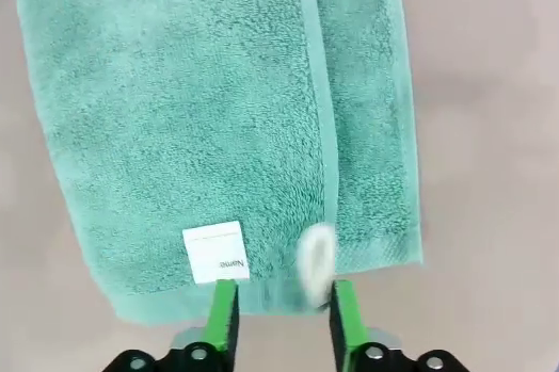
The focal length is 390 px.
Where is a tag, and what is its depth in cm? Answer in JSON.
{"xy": [217, 251], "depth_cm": 21.4}
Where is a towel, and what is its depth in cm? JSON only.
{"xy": [189, 103], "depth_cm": 18.3}
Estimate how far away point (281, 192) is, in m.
0.200
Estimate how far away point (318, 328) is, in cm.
23.8
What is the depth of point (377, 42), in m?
0.171
